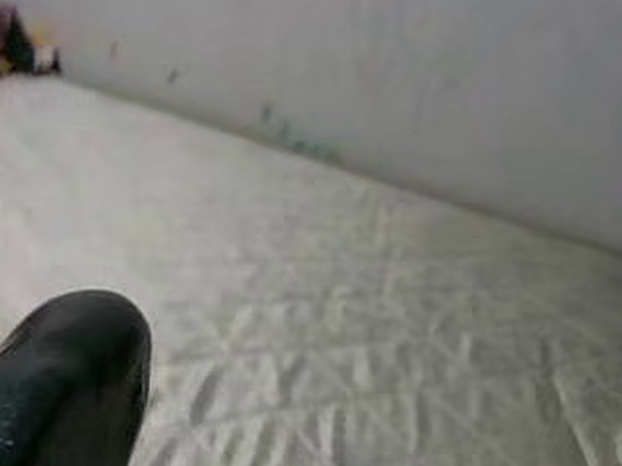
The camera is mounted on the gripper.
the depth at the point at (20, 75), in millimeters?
1497 mm

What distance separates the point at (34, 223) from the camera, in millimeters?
991 mm

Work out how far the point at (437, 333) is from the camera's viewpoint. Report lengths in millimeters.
993 mm

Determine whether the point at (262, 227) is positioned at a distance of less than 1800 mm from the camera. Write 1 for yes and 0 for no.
1

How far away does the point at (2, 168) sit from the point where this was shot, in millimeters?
1119 mm

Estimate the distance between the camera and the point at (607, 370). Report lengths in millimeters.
1023 mm

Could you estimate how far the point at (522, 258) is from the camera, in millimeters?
1310 mm

